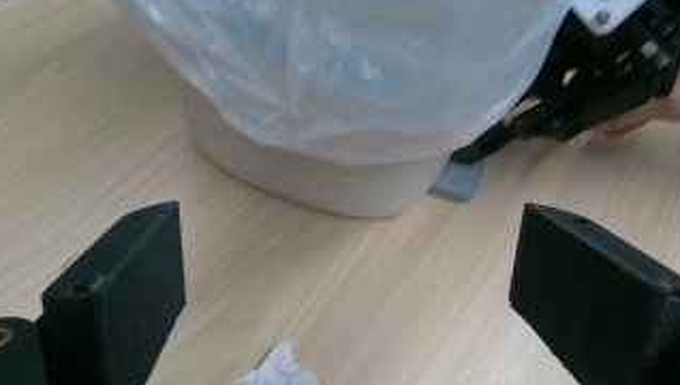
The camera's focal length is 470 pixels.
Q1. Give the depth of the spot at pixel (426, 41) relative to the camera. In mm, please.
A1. 160

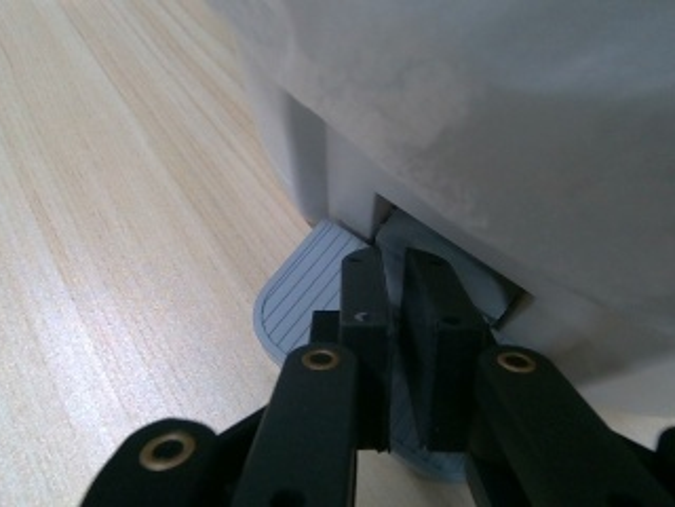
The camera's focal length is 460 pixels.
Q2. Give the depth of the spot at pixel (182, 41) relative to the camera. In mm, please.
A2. 169

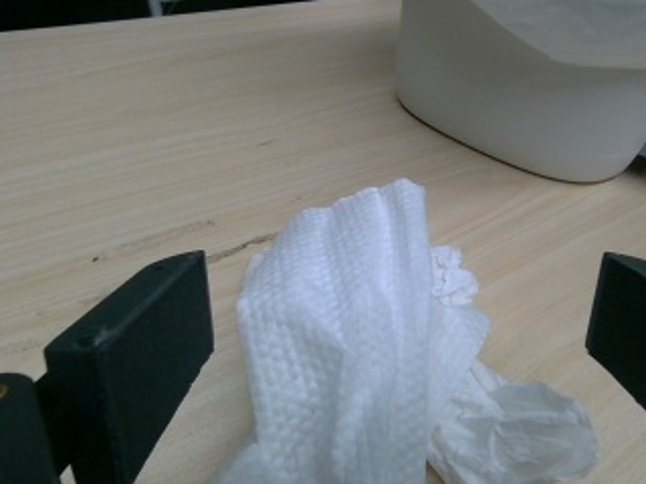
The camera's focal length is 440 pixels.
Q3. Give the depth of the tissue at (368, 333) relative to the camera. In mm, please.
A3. 130

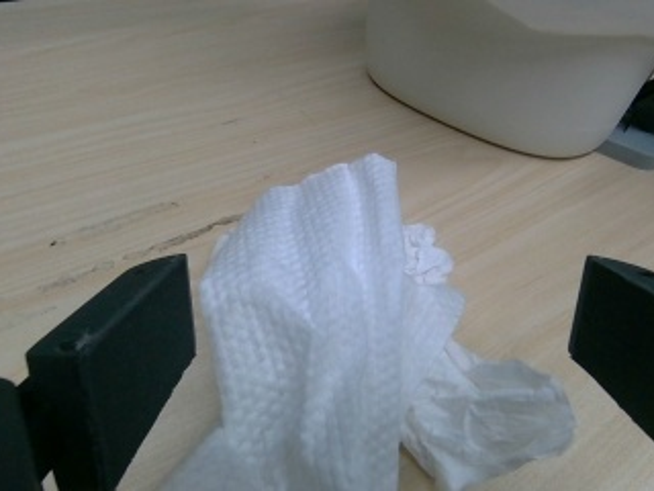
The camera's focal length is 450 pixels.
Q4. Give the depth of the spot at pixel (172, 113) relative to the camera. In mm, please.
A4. 277

